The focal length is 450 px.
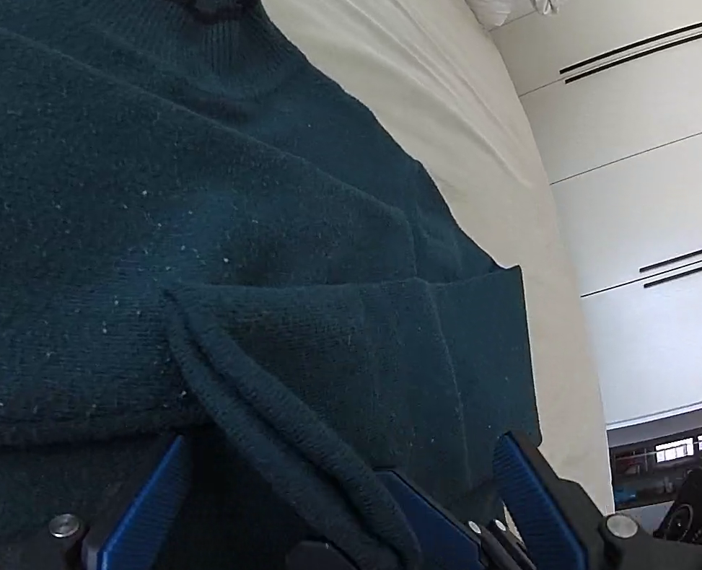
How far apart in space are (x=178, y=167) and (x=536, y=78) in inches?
84.45

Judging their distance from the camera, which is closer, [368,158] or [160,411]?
[160,411]

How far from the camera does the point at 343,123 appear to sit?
0.832 feet

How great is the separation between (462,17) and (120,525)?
3.488 feet

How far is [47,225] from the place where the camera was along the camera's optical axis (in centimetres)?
10.3

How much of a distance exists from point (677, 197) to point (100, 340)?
72.94 inches

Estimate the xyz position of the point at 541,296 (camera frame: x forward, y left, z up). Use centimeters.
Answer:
(57.0, -26.3, -1.4)

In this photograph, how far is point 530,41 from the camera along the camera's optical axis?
184.9 cm

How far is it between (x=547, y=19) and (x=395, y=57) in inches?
80.97

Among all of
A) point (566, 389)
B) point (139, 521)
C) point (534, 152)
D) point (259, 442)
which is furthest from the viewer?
point (534, 152)

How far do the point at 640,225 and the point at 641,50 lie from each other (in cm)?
87.2

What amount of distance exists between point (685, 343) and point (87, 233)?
1733mm

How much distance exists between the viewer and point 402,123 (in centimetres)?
35.3

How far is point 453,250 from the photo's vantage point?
322 mm

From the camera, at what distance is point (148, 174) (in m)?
0.137

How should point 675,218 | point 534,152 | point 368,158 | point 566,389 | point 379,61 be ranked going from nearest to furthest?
point 368,158, point 379,61, point 566,389, point 534,152, point 675,218

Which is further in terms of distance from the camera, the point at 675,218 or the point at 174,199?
the point at 675,218

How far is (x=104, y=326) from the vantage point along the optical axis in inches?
4.36

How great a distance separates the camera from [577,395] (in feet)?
2.035

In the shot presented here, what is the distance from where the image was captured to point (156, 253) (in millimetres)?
132

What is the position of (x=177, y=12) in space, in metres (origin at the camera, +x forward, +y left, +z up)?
(0.165, 0.079, 0.127)

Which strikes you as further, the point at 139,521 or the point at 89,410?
the point at 89,410

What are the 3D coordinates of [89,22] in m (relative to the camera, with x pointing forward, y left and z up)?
(0.126, 0.099, 0.103)
